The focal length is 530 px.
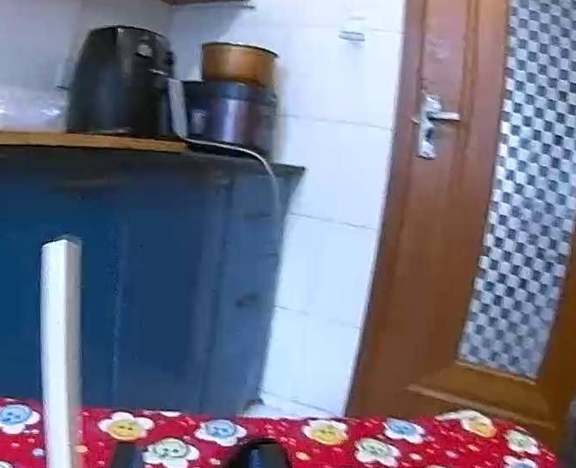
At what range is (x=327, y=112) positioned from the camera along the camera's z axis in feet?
5.11

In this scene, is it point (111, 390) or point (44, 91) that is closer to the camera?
point (111, 390)

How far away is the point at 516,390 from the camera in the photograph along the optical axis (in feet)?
4.54

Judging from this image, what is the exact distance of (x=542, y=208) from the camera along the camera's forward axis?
1.35 metres

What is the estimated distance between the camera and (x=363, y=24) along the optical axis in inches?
58.66

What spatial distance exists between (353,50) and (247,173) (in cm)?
53.6

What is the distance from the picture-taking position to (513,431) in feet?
1.49

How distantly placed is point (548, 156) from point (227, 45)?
0.93 m

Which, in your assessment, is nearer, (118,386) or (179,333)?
(118,386)

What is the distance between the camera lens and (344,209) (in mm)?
1561

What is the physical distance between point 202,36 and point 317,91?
450mm

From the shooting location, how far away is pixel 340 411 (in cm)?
160.7

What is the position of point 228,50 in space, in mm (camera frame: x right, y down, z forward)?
(-149, -516, 1416)

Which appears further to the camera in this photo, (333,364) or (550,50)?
(333,364)

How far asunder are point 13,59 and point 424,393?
1.44 meters

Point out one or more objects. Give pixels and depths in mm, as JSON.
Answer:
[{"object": "wooden door", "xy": [526, 137], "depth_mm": 1346}]

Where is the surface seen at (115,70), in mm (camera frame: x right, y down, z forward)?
(-375, -382, 1117)

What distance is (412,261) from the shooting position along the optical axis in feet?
4.83
